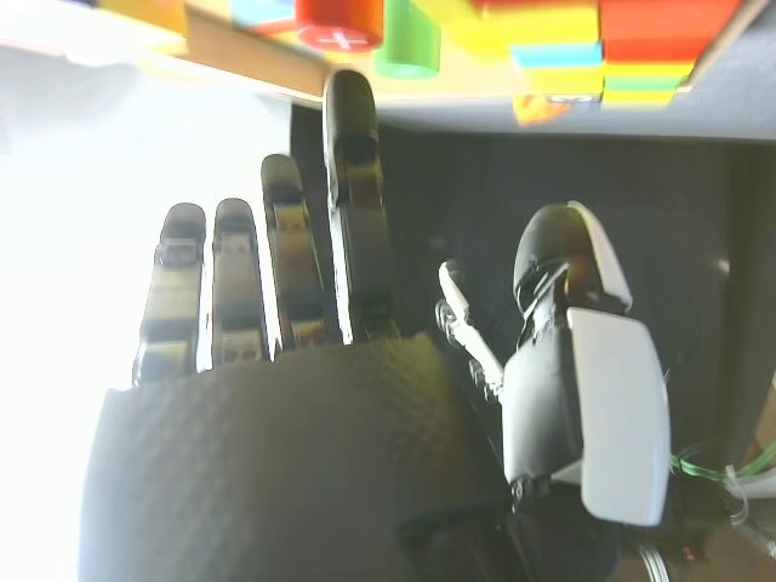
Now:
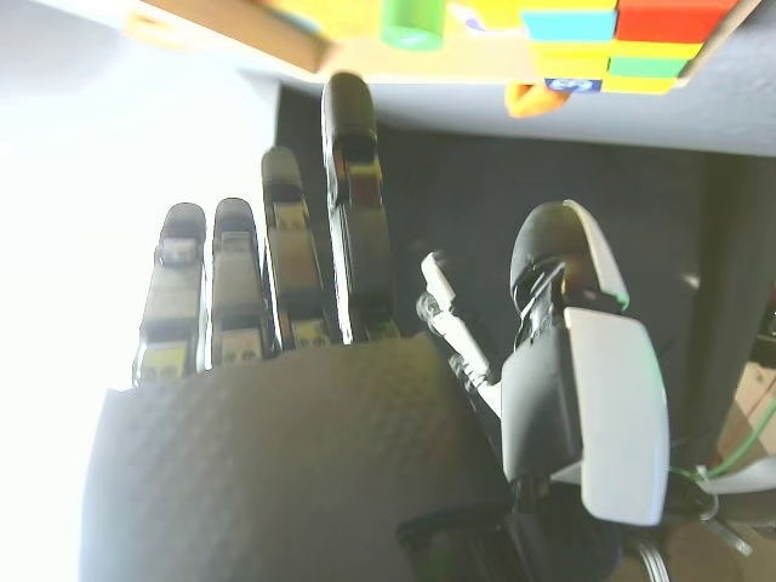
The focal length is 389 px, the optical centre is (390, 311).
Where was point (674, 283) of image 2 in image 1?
[705, 271]
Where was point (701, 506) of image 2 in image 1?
[730, 510]
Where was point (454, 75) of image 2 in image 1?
[456, 93]
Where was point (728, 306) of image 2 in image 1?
[761, 297]
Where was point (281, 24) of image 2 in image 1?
[287, 56]
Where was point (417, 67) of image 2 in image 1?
[420, 87]
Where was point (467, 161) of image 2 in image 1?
[482, 164]
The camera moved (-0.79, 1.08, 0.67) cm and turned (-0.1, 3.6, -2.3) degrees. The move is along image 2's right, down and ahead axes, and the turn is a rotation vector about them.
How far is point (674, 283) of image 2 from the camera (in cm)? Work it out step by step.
Same point in image 1: (705, 271)
Lens distortion: too large to triangulate
Depth ≈ 82.2 cm
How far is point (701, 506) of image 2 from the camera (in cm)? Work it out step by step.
Same point in image 1: (730, 510)
Lens distortion: too large to triangulate
Depth ≈ 39.1 cm
